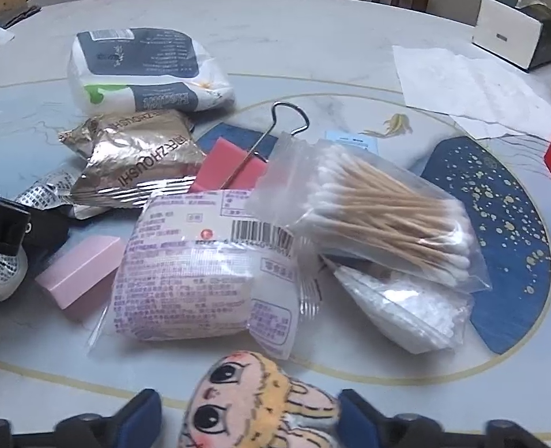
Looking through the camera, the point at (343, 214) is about 16 centimetres away.
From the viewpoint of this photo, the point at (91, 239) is 20 centimetres away.
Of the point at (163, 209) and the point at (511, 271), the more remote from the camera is the point at (511, 271).
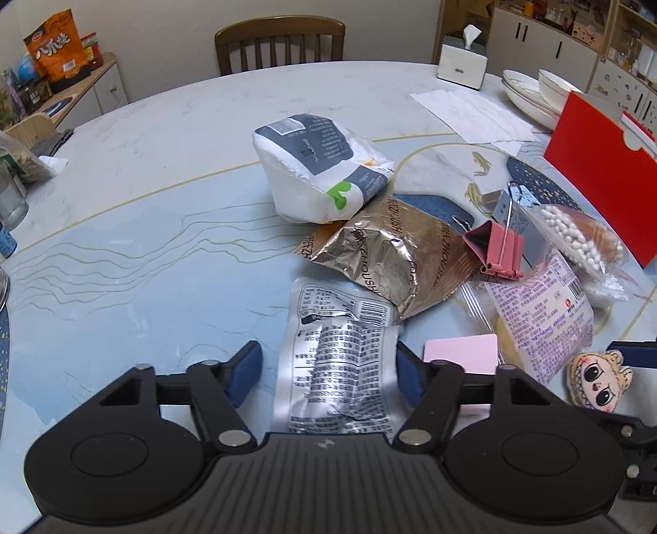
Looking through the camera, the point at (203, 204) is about 24 centimetres away.
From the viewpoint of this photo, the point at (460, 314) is 18 centimetres away.
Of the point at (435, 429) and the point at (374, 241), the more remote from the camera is the point at (374, 241).
